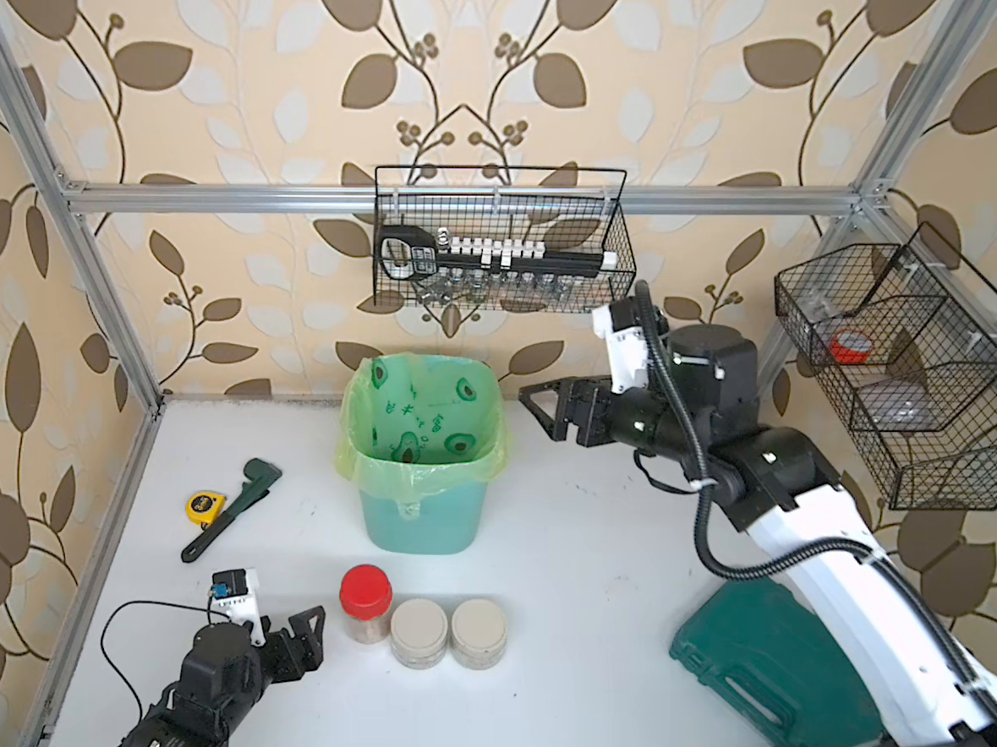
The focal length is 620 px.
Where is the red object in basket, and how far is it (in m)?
(841, 354), 0.824 m
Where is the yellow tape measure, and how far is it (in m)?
(203, 507), 1.041 m
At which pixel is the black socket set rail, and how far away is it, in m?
(403, 251), 0.863 m
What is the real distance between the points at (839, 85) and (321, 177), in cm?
71.1
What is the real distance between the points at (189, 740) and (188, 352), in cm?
79.7
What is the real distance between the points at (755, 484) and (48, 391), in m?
0.93
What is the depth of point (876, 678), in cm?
43.6
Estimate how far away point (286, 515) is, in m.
1.06
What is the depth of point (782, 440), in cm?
50.0
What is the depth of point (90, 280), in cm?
102.9
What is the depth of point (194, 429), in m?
1.21
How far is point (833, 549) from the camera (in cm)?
44.6
